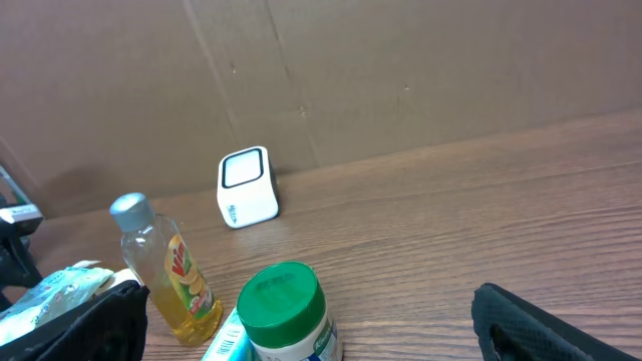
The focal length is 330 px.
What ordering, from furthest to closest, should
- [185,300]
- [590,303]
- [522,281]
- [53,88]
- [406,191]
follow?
[53,88]
[406,191]
[185,300]
[522,281]
[590,303]

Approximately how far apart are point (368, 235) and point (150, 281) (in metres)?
0.251

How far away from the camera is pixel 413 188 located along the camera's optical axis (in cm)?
49.0

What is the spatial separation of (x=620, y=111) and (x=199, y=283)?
67.2 cm

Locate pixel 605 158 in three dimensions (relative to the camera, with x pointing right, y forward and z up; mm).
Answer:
(375, 421, 26)

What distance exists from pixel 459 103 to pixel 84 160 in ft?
2.726

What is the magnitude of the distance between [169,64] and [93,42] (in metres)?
0.155

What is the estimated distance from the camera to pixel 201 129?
0.671 meters

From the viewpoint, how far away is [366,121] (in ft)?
1.981

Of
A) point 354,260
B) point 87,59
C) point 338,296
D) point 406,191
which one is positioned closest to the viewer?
point 338,296

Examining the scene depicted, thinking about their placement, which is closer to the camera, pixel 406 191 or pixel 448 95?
pixel 406 191

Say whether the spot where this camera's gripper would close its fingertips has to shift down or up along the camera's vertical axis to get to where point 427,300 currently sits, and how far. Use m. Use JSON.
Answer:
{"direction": "down", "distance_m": 0.079}

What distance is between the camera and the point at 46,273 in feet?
1.913

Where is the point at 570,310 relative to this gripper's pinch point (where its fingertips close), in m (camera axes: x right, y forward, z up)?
(0.202, 0.163, -0.070)

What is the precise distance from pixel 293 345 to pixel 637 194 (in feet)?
1.305

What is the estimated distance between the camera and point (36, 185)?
83.4cm

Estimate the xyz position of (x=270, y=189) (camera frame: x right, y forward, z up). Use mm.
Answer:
(-75, 508, -15)

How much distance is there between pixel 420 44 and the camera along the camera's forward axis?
527mm

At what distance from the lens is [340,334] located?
11.79 inches

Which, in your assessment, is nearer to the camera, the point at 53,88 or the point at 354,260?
the point at 354,260

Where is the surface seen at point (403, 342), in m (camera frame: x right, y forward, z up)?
(0.072, 0.274, -0.139)

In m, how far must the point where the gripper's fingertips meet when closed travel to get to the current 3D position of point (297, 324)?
0.149

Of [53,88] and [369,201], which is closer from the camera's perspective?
[369,201]

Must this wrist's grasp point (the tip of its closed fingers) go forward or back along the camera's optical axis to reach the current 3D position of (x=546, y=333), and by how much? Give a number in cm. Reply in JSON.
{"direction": "back", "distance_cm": 2.8}

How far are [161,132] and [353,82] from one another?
0.422 meters

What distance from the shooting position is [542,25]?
0.487 m

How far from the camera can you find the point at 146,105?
666mm
